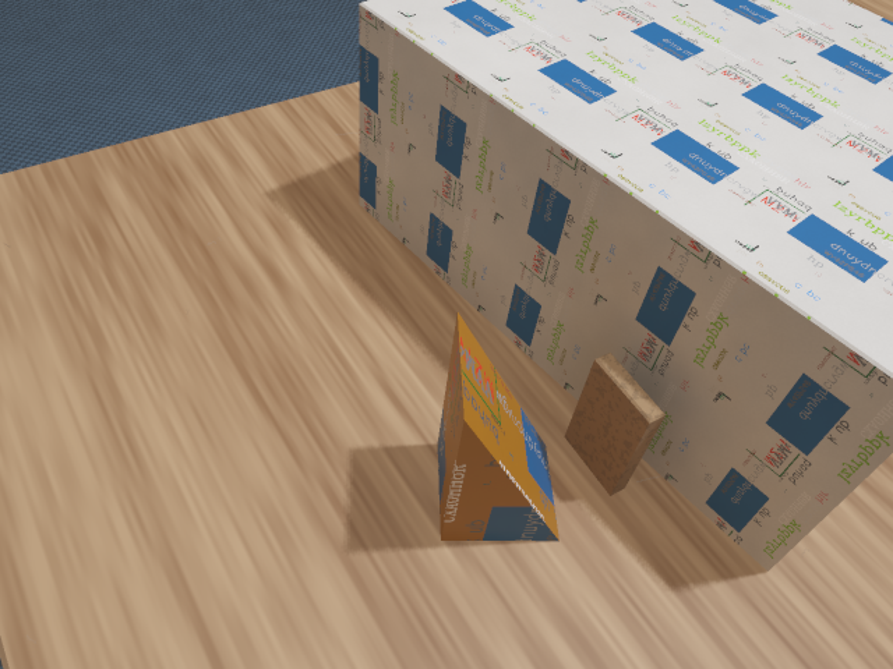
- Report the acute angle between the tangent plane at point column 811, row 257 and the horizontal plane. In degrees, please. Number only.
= 0
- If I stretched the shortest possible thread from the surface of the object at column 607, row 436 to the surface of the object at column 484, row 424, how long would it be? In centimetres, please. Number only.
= 0.9
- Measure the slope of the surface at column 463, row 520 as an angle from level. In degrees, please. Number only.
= 90
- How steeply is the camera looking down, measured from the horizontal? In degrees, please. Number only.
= 50
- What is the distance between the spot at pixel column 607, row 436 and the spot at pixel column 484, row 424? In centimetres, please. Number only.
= 6.6
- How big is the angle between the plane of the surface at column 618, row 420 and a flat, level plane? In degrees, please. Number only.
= 90
